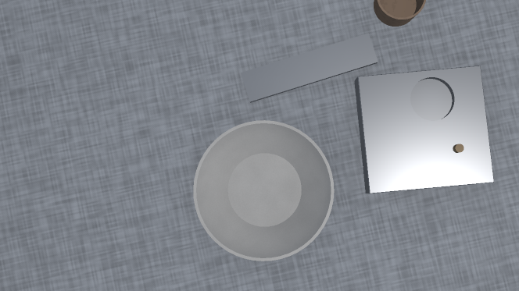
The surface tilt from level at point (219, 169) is 47°.
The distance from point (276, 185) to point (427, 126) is 125 mm.
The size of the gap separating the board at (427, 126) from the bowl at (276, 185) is 28 mm.
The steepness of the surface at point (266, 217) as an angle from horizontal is 0°.
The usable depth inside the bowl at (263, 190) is 25 mm.
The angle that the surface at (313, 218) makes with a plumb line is 40°.
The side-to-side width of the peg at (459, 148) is 7 mm.
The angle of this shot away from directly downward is 5°.
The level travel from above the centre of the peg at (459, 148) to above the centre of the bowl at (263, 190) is 150 mm.
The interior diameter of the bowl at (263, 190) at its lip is 100 mm.
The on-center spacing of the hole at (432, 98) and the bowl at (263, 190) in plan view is 146 mm.
